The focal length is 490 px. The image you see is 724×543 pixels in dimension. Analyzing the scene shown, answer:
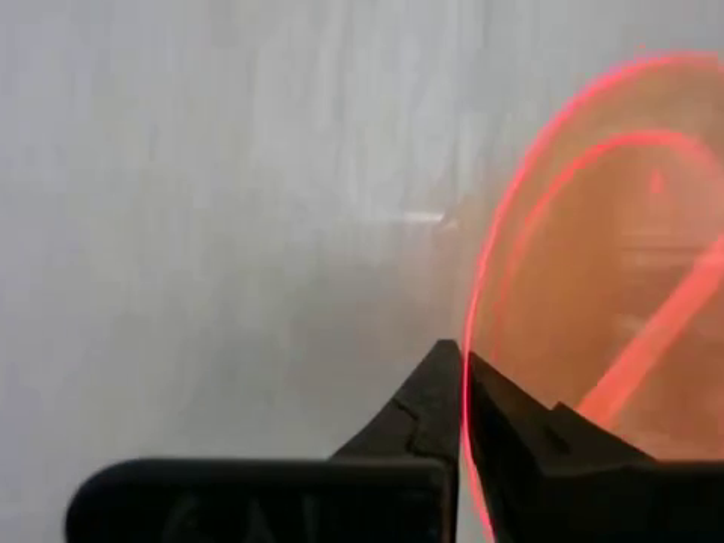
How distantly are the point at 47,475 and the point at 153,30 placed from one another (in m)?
0.140

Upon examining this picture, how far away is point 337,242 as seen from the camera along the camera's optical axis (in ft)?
0.516

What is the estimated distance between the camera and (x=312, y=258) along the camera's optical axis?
15.7 centimetres

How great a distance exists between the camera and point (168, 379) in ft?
0.511

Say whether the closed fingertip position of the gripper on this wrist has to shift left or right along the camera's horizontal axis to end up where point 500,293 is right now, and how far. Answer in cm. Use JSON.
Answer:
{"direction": "right", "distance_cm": 2.3}

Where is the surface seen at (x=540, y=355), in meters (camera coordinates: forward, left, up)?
(0.151, -0.057, -0.027)

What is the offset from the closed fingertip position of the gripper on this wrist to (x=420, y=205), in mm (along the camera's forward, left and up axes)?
(50, 2, 40)

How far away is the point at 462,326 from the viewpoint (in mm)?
156

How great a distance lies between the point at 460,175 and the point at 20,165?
0.445ft

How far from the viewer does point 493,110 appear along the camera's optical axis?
0.159 meters

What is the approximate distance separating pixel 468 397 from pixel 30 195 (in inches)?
5.74

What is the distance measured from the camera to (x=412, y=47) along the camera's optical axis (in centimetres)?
16.0

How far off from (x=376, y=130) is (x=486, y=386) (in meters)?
0.102

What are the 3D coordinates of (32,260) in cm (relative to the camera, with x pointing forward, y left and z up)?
(15.7, 9.9, 0.3)

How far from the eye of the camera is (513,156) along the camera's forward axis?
15.8 cm

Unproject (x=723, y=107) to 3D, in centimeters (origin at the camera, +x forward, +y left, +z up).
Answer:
(15.9, -12.6, 5.7)

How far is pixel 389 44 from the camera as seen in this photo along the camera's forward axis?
0.160 meters

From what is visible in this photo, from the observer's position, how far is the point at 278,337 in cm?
15.6

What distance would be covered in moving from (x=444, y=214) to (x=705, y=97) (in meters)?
0.102

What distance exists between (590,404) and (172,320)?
0.134 metres

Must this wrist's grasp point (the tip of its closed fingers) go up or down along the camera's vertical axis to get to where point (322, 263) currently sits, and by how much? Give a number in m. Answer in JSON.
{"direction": "up", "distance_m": 0.022}

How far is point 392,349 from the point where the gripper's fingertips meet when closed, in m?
0.050
